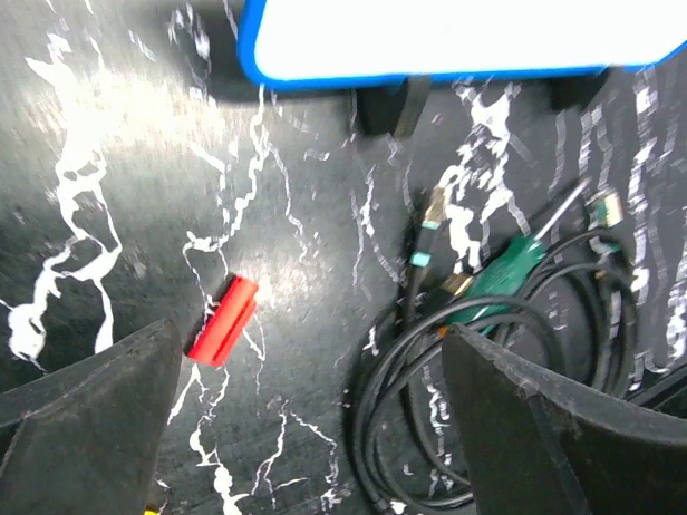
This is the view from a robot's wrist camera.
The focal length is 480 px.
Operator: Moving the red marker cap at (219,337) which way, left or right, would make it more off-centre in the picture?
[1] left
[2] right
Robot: [1] left
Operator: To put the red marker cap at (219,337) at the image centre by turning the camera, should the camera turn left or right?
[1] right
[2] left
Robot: [2] left
